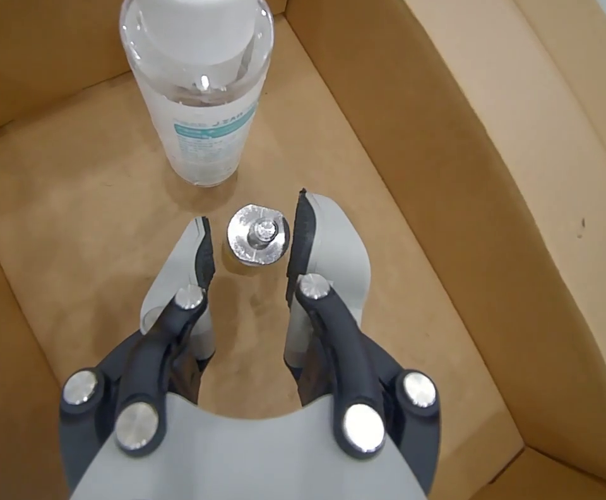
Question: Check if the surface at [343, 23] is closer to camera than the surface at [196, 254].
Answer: No

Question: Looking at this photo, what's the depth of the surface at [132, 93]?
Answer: Roughly 14.6 centimetres from the viewpoint.

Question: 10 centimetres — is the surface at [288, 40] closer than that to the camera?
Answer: No

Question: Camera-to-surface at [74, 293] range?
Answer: The depth is 13.6 centimetres.

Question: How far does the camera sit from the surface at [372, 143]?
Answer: Somewhere near 17.7 centimetres.

